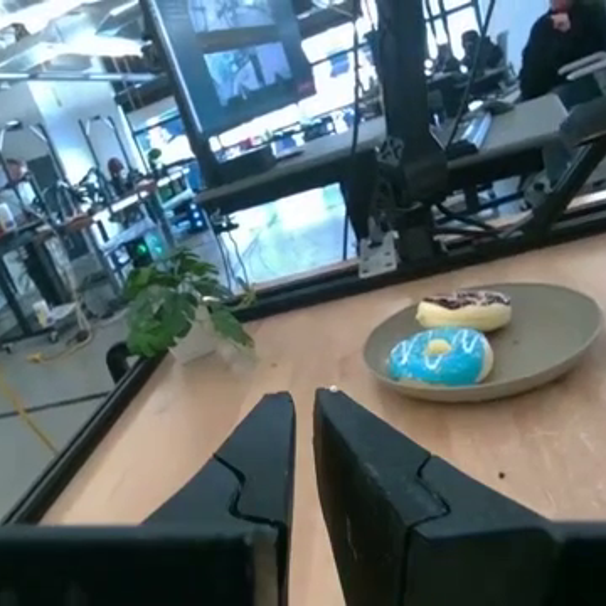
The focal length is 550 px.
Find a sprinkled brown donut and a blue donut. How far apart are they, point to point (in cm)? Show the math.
Sprinkled brown donut: at (465, 310), depth ~ 48.8 cm
Blue donut: at (441, 357), depth ~ 44.0 cm
Gap in the image plane ~ 5.4 cm
Depth gap = 48.8 - 44.0 = 4.8 cm
Total distance = sqrt(gap in the image plane**2 + depth gap**2) = sqrt(5.4**2 + 4.8**2) = 7.2 cm
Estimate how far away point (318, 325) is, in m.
0.66
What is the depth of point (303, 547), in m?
0.33
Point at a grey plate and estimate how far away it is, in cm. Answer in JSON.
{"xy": [554, 337], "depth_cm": 44.7}
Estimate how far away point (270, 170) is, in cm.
117.5
